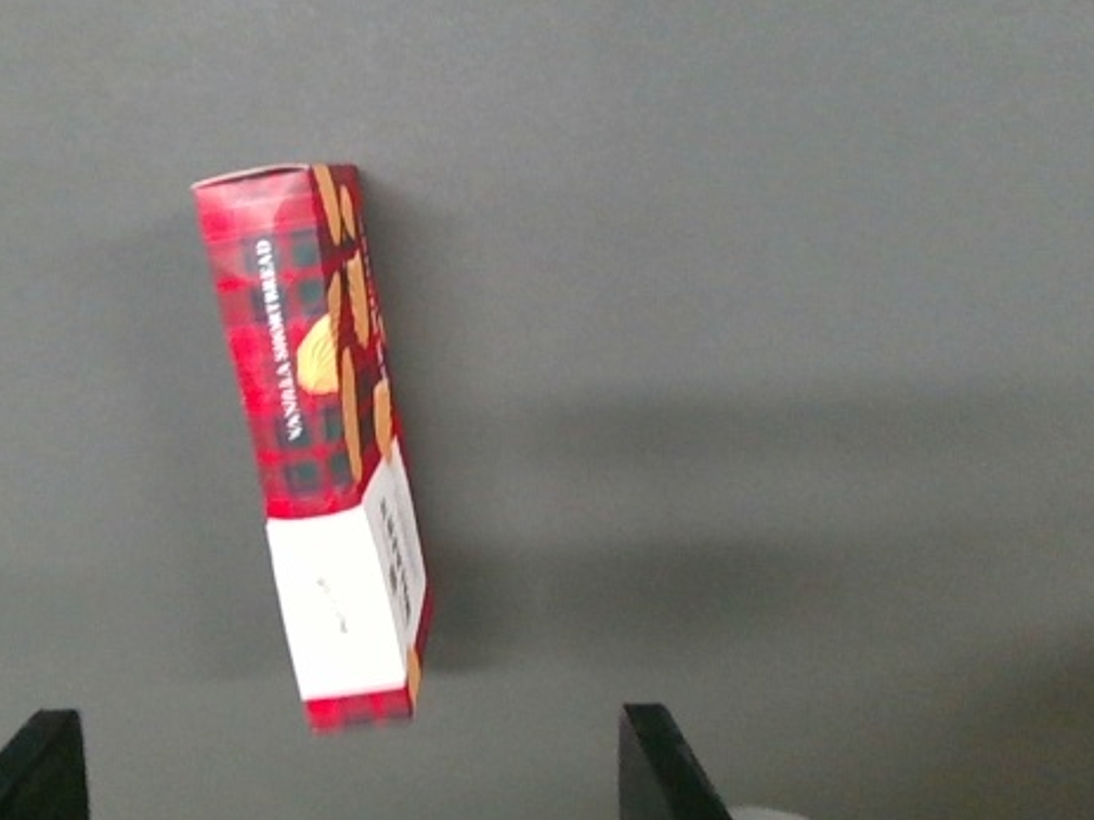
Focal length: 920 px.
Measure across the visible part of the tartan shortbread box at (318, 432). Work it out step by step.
Physical size ≈ 20.9 cm
Opposite edges: (273, 166), (368, 720)
Size in pixels = √((368 - 273)² + (720 - 166)²) = 562 px
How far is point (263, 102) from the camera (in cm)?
39.4
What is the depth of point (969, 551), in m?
0.425
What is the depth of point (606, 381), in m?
0.416
